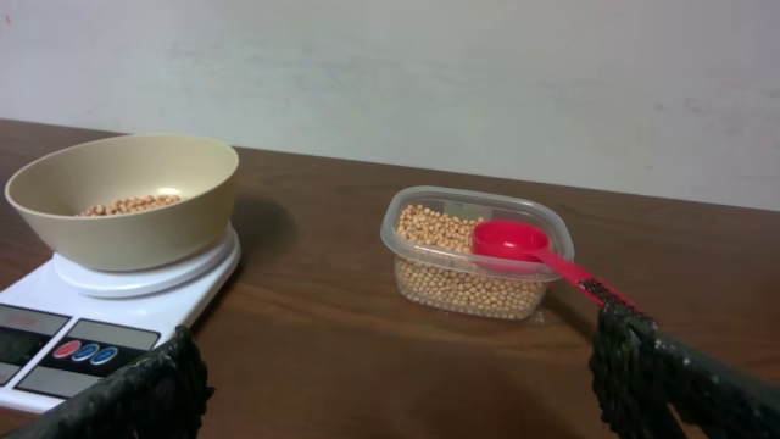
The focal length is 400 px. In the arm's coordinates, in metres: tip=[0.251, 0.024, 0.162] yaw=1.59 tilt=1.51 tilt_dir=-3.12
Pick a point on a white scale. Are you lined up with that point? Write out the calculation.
White scale: at (85, 317)
Going straight down, the gripper lands: below the image
Gap right in the image ≈ -0.216 m
Gap up in the image ≈ 0.154 m
Image right, in the arm's axes = (cos(yaw), sin(yaw)) = (cos(1.59), sin(1.59)) = (-0.019, 1.000)
Image up, in the arm's axes = (-sin(yaw), cos(yaw)) = (-1.000, -0.019)
Move = gap right × image right + gap up × image up = -0.216 × (-0.019, 1.000) + 0.154 × (-1.000, -0.019) = (-0.150, -0.219) m
Target = tip + move = (0.251, 0.024) + (-0.150, -0.219) = (0.101, -0.195) m
Length of the move = √((-0.150)² + (-0.219)²) = 0.265 m
Lined up (within 0.02 m)? 0.265 ≥ 0.02, so no
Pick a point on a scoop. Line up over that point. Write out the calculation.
Scoop: at (507, 239)
Going straight down, the gripper lands: below the image
Gap right in the image ≈ 0.110 m
Gap up in the image ≈ 0.231 m
Image right, in the arm's axes = (cos(yaw), sin(yaw)) = (cos(1.59), sin(1.59)) = (-0.019, 1.000)
Image up, in the arm's axes = (-sin(yaw), cos(yaw)) = (-1.000, -0.019)
Move = gap right × image right + gap up × image up = 0.110 × (-0.019, 1.000) + 0.231 × (-1.000, -0.019) = (-0.233, 0.106) m
Target = tip + move = (0.251, 0.024) + (-0.233, 0.106) = (0.018, 0.130) m
Length of the move = √((-0.233)² + 0.106²) = 0.256 m
Lined up to begin with (within 0.02 m)? 0.256 ≥ 0.02, so no
